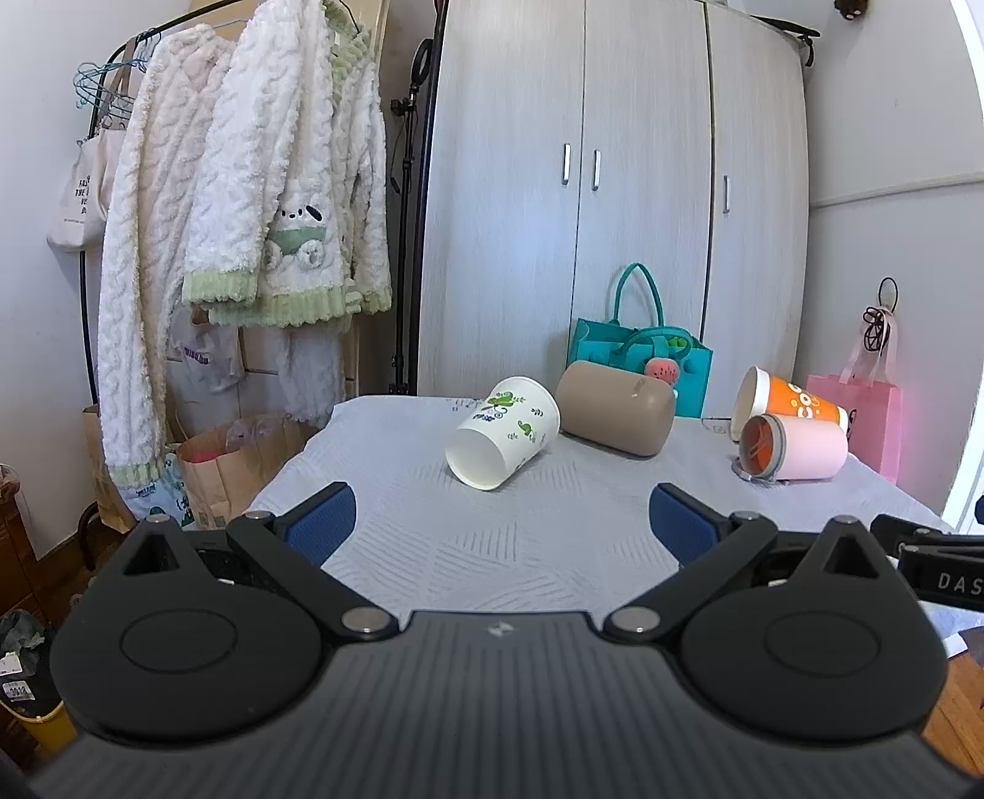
Question: From the viewpoint of someone looking back toward the camera, is the white paper cup located at x=517, y=420 left of the orange paper cup located at x=763, y=392?
Answer: No

Question: Does dragging the orange paper cup located at x=763, y=392 rightward take it away from the middle of the image?
Answer: Yes

